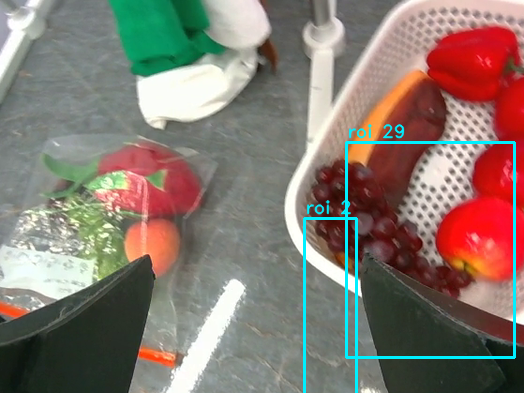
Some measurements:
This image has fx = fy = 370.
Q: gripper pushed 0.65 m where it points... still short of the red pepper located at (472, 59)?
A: no
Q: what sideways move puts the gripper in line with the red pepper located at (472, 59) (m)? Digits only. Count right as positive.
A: +0.233
